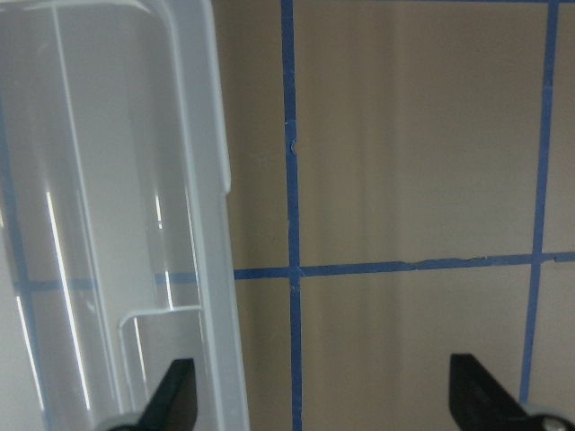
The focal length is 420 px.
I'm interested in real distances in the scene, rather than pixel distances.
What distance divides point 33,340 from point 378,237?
1.068 ft

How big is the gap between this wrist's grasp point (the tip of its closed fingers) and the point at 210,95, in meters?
0.118

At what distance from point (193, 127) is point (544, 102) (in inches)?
13.52

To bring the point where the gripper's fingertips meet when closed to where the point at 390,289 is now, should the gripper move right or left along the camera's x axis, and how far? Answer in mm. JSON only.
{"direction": "right", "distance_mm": 82}

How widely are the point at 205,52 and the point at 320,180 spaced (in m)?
0.214

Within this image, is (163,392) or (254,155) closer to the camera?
(163,392)

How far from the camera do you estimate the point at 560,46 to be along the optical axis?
0.367 metres

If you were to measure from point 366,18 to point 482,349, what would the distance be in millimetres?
335

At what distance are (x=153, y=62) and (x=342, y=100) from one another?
16.0 centimetres

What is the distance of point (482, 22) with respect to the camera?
1.171 feet

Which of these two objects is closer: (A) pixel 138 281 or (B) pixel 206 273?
(B) pixel 206 273

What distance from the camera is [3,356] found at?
1.215 ft

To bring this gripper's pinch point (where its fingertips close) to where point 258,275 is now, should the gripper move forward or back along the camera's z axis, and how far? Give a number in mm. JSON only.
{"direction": "forward", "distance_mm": 221}

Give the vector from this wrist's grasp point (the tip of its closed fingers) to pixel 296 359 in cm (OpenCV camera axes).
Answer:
(-0.7, 8.2, 24.0)

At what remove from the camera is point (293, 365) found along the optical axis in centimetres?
40.1

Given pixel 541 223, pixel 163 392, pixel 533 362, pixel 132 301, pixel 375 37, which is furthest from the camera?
pixel 533 362

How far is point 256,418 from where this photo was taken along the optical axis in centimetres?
40.8

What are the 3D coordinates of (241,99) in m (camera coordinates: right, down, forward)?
(-0.044, -0.096, 0.351)

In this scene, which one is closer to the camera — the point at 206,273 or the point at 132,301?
the point at 206,273

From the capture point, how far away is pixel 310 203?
0.373 meters

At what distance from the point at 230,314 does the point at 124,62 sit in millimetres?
243

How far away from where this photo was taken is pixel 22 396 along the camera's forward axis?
379 millimetres

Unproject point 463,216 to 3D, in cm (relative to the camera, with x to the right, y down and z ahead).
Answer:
(15.9, 0.4, 38.9)

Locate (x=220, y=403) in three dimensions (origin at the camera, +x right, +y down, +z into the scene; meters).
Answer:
(-0.036, 0.096, 0.208)

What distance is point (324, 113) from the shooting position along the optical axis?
0.359 meters

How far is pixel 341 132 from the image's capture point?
0.364m

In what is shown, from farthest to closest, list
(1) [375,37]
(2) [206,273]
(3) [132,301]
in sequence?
(3) [132,301] → (1) [375,37] → (2) [206,273]
